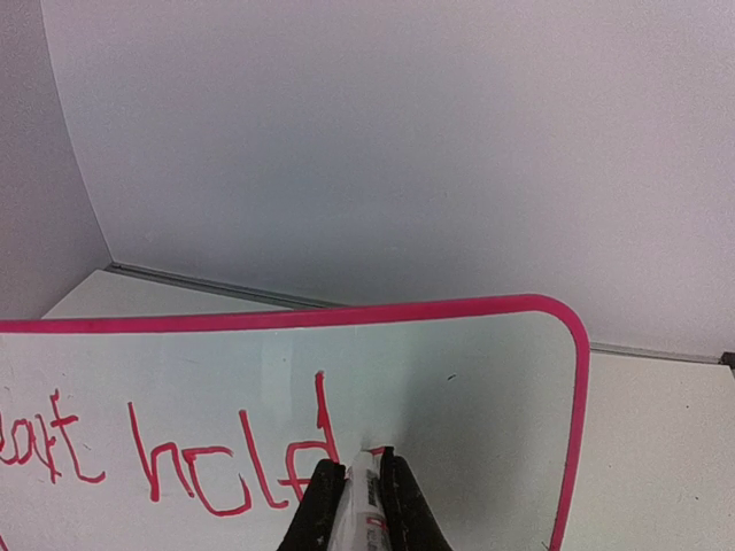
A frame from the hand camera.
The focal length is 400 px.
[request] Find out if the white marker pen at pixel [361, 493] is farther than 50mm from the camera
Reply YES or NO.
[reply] YES.
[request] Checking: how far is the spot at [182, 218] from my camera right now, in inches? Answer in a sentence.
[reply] The distance between the lens and the spot at [182, 218] is 23.7in.
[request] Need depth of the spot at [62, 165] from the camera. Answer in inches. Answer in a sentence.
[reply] From the viewpoint of this photo, the spot at [62, 165] is 23.1in away.
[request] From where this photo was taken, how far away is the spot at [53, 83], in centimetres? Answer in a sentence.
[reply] Measured from the camera, the spot at [53, 83] is 51.8cm away.
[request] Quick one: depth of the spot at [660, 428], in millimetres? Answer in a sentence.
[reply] The distance between the lens and the spot at [660, 428] is 326mm.
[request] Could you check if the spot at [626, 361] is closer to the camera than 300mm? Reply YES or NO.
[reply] NO.
